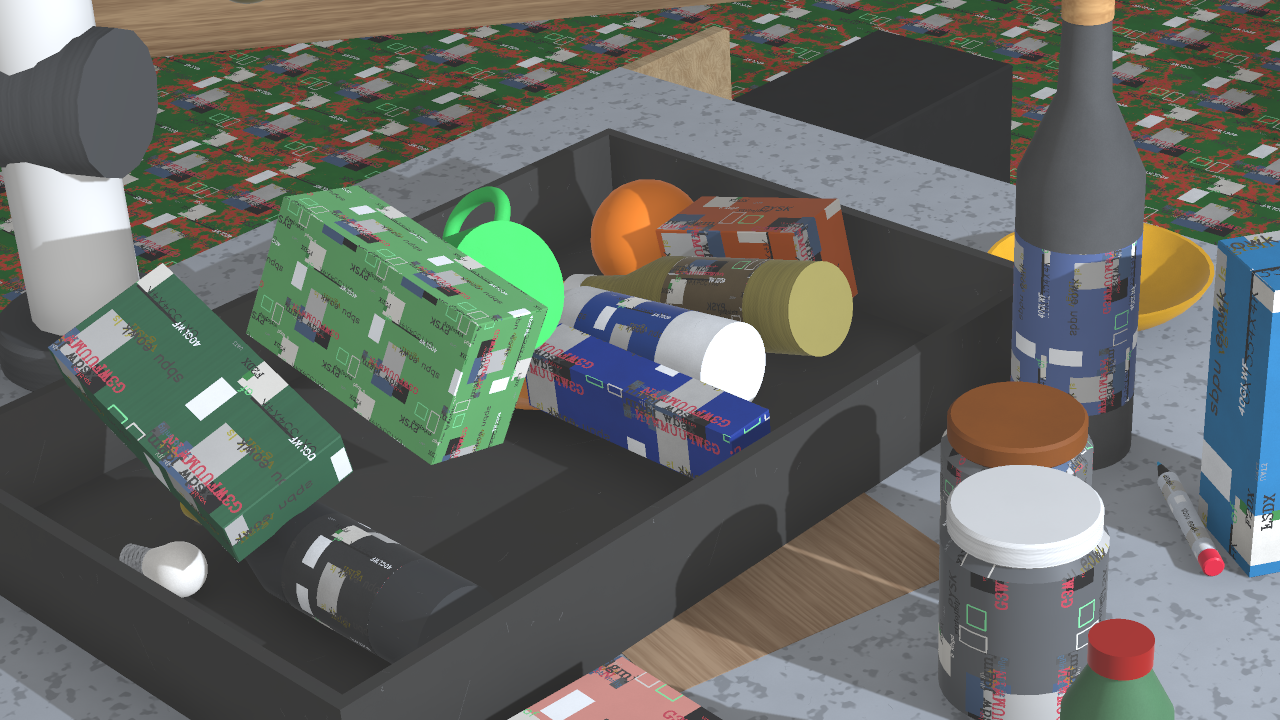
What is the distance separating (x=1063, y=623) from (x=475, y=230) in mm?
459

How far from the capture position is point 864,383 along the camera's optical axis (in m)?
1.395

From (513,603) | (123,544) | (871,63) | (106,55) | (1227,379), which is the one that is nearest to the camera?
(513,603)

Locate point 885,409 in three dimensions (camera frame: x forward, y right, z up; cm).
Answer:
(141.6, 15.0, -3.0)

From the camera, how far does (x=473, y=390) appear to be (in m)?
1.351

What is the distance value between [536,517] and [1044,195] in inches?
14.23

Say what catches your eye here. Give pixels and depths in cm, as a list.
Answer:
- jar [1019, 590]: 116.6 cm
- marker [1189, 522]: 135.8 cm

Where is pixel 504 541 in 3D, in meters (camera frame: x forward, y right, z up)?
(1.395, -0.082, -0.109)

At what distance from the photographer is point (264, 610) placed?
1345mm

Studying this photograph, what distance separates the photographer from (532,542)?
1393mm

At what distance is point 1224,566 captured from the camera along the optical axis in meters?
1.337

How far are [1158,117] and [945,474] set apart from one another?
294.6 centimetres

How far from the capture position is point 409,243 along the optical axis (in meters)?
1.390

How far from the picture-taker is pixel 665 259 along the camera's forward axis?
154.1cm

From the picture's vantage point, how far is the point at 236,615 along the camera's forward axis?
1.342m

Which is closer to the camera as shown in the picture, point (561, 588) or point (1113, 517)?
point (561, 588)

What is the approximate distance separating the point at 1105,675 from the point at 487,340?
1.440 ft

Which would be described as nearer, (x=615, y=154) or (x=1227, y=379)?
(x=1227, y=379)
